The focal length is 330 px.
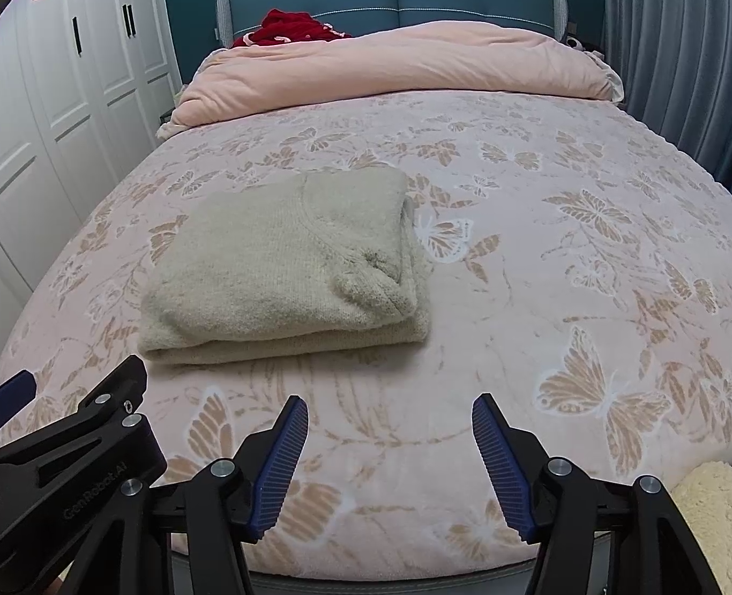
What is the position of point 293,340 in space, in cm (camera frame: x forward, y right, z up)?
(25.0, -5.6, -3.2)

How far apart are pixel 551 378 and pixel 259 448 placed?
228 mm

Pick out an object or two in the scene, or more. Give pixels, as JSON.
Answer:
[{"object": "cream fluffy rug", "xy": [718, 517]}]

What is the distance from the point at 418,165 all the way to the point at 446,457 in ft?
1.428

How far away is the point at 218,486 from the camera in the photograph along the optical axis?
65 mm

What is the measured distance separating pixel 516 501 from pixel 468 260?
0.288 metres

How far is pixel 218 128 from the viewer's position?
82.5 cm

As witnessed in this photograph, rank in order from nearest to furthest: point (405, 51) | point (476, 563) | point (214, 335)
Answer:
point (476, 563), point (214, 335), point (405, 51)

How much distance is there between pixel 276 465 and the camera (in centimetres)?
8.3

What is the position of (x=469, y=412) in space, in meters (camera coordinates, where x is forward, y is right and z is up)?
(0.219, 0.074, -0.082)

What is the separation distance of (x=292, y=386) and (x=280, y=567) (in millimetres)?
141

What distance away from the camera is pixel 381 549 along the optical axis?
0.170 metres

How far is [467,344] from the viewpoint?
0.260 meters

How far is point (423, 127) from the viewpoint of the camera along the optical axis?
2.068 ft

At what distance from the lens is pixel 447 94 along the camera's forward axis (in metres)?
0.863

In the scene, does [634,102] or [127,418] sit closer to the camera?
[127,418]

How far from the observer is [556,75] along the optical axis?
92.5 centimetres

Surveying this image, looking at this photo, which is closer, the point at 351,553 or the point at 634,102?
the point at 351,553
